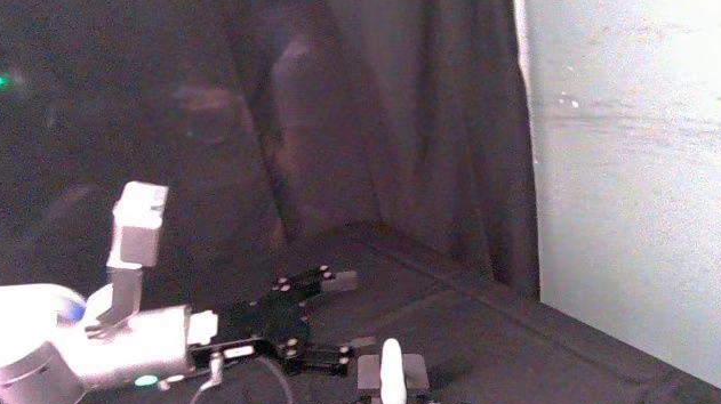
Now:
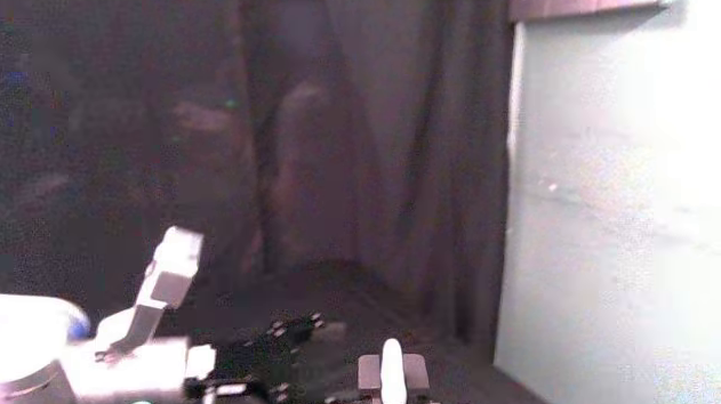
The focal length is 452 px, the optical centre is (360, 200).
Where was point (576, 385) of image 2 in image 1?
[629, 312]
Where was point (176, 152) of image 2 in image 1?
[172, 132]
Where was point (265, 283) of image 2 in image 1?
[287, 252]
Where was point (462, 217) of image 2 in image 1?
[481, 154]
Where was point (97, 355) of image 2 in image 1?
[88, 331]
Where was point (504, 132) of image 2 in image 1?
[514, 54]
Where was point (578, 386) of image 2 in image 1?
[632, 313]
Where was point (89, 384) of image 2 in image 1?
[87, 362]
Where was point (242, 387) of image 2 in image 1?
[250, 348]
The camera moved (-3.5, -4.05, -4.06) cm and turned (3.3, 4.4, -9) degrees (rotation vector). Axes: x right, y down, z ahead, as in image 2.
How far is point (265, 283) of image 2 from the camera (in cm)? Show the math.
Match in image 1: (287, 252)
Lens distortion: small
With the camera's turn undone = (287, 252) rotated by (-3.3, -4.4, 9) degrees = (241, 264)
Shift in x = 241 - 265 = -24 px
Pixels from centre = 241 - 360 = -119 px
Depth = (focal length * move right - pixels from centre * move ahead) / shift = (452 * (-3.5) - (-119) * (-4.06)) / (-24) = (-1582 - 483.14) / (-24) = -2065.14 / (-24) = 86.0 cm
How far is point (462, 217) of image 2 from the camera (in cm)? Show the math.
Match in image 1: (481, 154)
Lens distortion: small
With the camera's turn undone = (481, 154) rotated by (-3.3, -4.4, 9) degrees = (448, 197)
Shift in y = 197 - 217 = -20 px
Pixels from centre = 197 - 200 = -3 px
Depth = (focal length * move down - pixels from centre * move ahead) / shift = (452 * (-4.05) - (-3) * (-4.06)) / (-20) = (-1830.6 - 12.18) / (-20) = -1842.78 / (-20) = 92.1 cm
